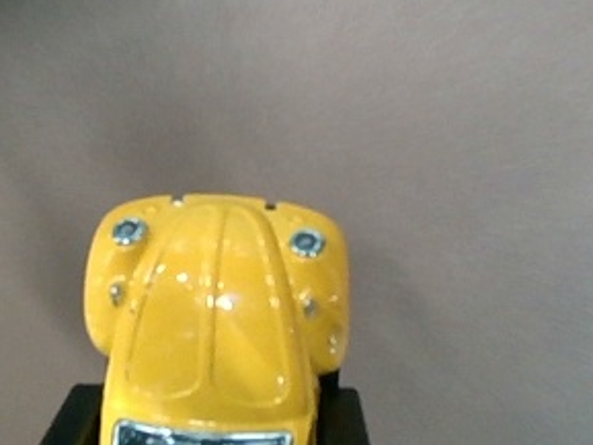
In this picture, how far from the camera is the spot at (179, 275), in inches? Round it.
Answer: About 5 inches.
What is the depth value of the spot at (514, 212), in inches? Round it.
Answer: About 9 inches.
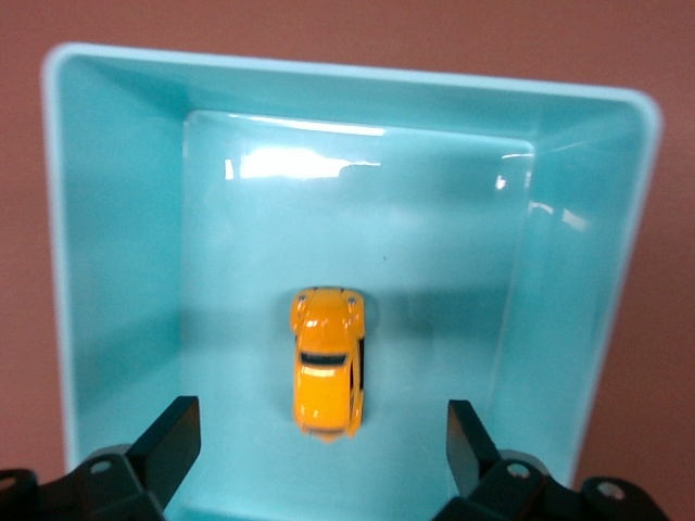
In this picture, how far from the camera is the spot at (654, 309), in inches? Round it.
Answer: About 10 inches.
What is the depth value of the spot at (61, 297), in inches? Round it.
Answer: About 7 inches.
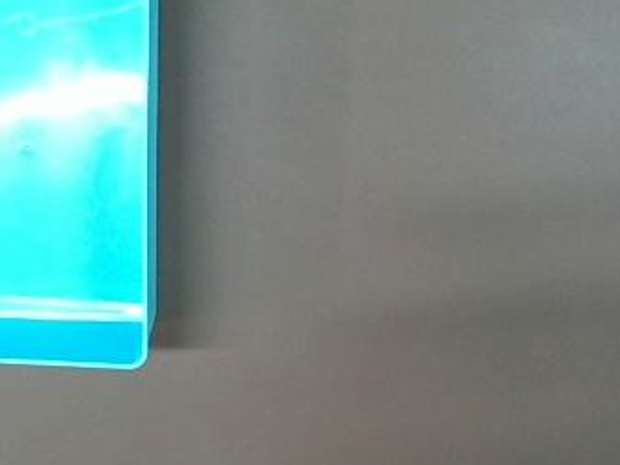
In this picture, how far from the camera is the spot at (431, 56), in inches? Round it.
Answer: About 24 inches.
What is the depth value of the spot at (311, 326), in inches? Round it.
Answer: About 25 inches.
